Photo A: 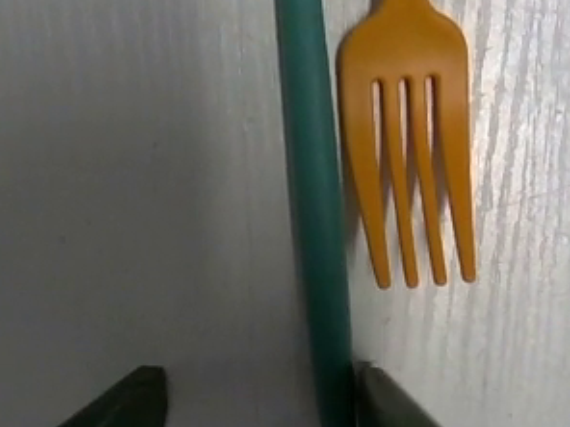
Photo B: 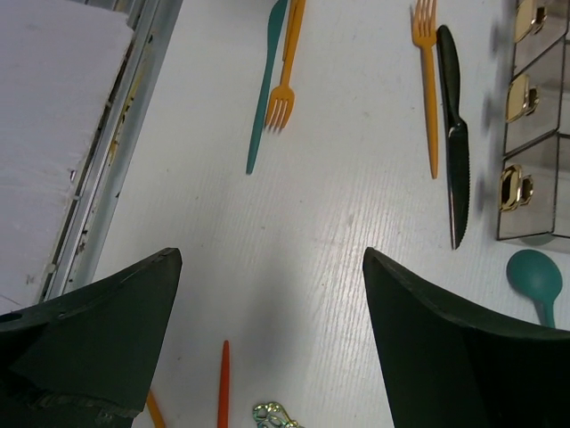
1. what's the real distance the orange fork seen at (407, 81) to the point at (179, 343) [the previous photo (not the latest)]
That's roughly 0.065 metres.
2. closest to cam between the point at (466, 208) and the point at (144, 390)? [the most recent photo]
That's the point at (144, 390).
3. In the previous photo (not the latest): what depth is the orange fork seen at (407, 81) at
That's 0.138 metres.
